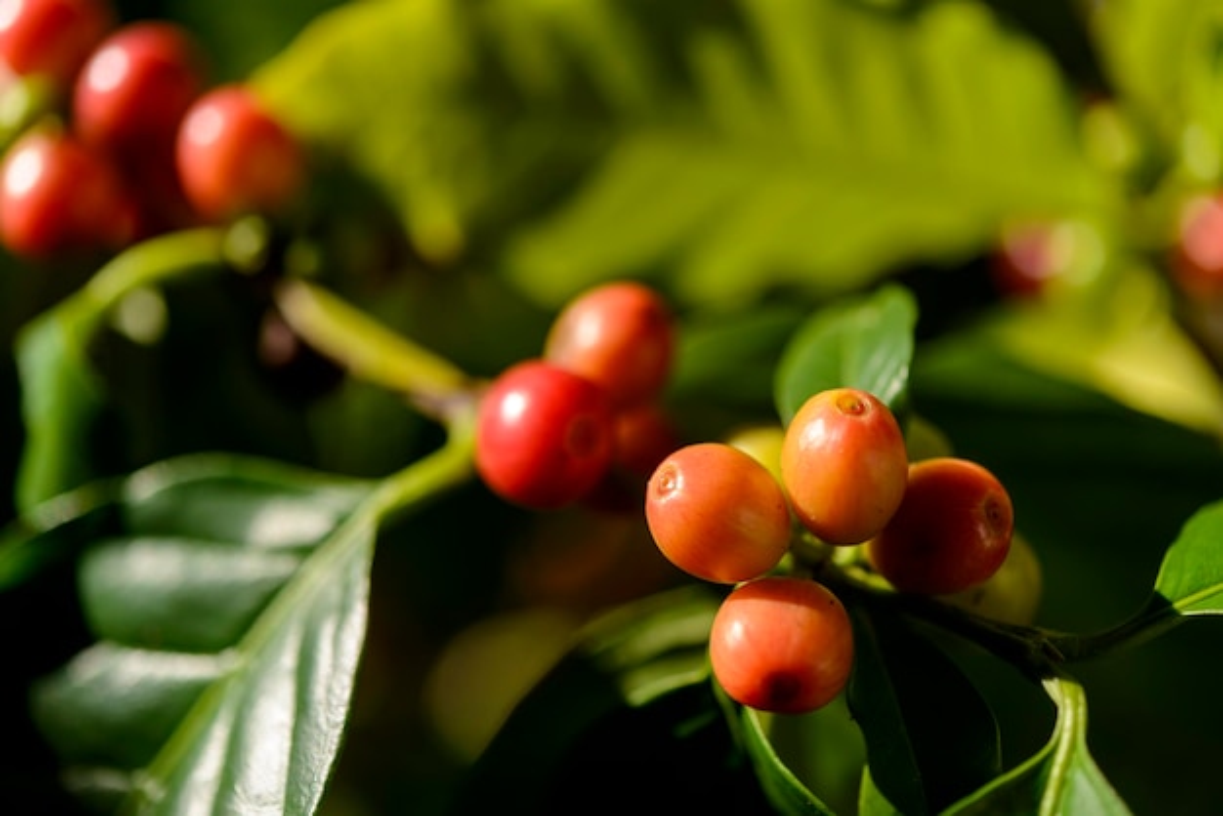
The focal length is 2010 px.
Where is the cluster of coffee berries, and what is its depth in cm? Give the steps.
Pixel: (829, 508)
Endpoints: (692, 574), (989, 473)
Span in the image = √((989 − 692)² + (574 − 473)²) = 314 px
Physical span ≈ 2.8 cm
Depth = focal length × physical span ÷ span in the image = 2010 × 2.8 ÷ 314 = 17.9 cm
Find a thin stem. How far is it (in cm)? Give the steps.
Pixel: (962, 623)
Endpoints: (821, 572), (1063, 660)
Span in the image = √((1063 − 821)² + (660 − 572)²) = 258 px
Physical span ≈ 2.4 cm
Depth = focal length × physical span ÷ span in the image = 2010 × 2.4 ÷ 258 = 18.7 cm
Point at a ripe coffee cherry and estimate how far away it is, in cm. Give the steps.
Pixel: (844, 465)
Endpoints: (843, 389), (844, 543)
Span in the image = √((844 − 843)² + (543 − 389)²) = 154 px
Physical span ≈ 1.4 cm
Depth = focal length × physical span ÷ span in the image = 2010 × 1.4 ÷ 154 = 18.3 cm
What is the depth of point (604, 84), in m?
0.278
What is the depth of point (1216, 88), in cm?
25.5
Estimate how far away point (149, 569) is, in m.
0.227
